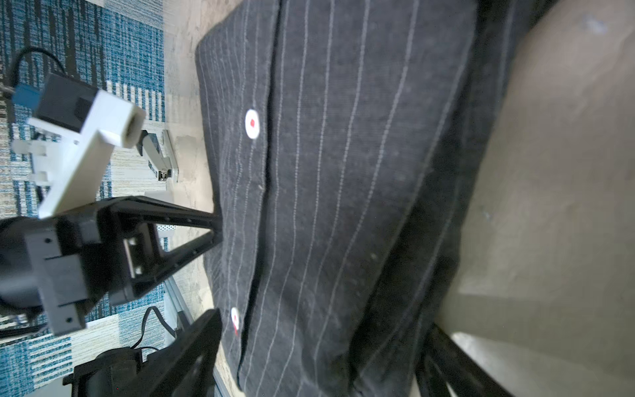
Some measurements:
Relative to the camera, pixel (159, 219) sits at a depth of 17.7 centimeters.
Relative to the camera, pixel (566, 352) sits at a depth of 6.4 centimeters.
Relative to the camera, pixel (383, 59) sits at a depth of 6.6 centimeters.
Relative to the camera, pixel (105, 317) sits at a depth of 55.9 centimeters.
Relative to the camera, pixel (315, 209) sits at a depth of 9.4 centimeters.
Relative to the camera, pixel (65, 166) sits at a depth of 14.6 centimeters.
